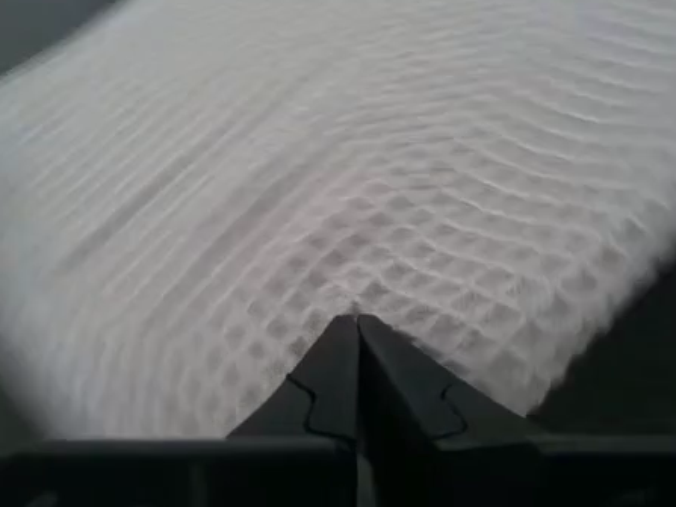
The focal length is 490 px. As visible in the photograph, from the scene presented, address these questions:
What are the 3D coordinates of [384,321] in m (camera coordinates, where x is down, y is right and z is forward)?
(0.015, 0.010, 0.111)

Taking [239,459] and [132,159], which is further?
[132,159]

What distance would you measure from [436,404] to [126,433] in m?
0.079

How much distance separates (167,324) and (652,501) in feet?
0.350

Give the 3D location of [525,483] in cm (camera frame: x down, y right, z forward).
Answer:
(1.8, 1.5, 3.9)

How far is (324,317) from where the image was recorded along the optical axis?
0.377 feet

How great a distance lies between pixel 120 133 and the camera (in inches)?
5.96

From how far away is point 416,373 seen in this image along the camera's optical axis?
0.077m

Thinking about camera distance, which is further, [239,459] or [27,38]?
[27,38]

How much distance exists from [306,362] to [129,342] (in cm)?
6.2

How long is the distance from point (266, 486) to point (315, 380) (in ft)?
0.124

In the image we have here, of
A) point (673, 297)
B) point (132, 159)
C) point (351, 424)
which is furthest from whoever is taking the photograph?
point (132, 159)

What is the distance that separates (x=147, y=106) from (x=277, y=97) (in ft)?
0.143

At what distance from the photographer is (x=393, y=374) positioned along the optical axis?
7.7 cm

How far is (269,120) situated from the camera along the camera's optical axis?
5.69 inches

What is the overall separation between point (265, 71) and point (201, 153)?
0.034 meters

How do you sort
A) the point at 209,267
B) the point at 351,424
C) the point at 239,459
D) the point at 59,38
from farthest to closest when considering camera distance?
1. the point at 59,38
2. the point at 209,267
3. the point at 351,424
4. the point at 239,459

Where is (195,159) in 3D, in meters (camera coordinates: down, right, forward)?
(-0.028, -0.042, 0.142)

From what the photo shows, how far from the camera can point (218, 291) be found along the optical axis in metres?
0.123

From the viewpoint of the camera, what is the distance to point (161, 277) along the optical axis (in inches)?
4.99

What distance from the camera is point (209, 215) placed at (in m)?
0.133

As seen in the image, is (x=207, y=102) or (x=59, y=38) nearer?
(x=207, y=102)

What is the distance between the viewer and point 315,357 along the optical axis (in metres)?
0.082
